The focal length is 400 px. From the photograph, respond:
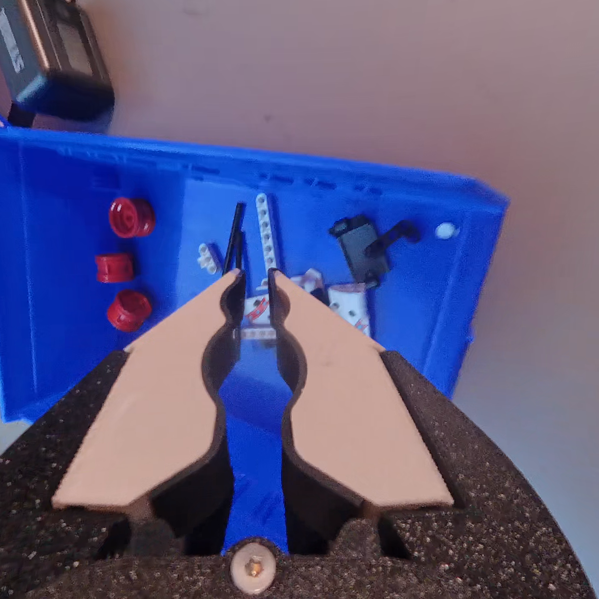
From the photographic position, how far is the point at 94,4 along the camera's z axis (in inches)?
11.81

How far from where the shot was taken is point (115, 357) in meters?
0.090

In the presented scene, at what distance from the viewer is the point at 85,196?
11.65 inches

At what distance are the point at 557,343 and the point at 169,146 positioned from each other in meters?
0.222

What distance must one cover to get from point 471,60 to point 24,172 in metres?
0.278

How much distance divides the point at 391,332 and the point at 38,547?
22.4 centimetres

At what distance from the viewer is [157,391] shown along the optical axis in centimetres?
8.2

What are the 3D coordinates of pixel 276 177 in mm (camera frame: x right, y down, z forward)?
(-14, -61, 206)

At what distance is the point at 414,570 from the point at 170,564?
0.032 m

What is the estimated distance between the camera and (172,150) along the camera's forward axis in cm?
17.6

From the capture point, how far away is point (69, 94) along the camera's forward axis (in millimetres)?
278

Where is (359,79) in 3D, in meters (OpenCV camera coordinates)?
(0.032, -0.126, 0.239)

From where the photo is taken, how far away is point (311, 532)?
0.735ft

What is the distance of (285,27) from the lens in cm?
25.0

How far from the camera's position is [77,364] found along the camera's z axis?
32.6 cm

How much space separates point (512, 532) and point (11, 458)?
0.275ft

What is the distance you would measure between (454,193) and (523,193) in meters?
0.083

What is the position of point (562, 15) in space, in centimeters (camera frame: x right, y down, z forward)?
(11.9, -12.9, 20.2)
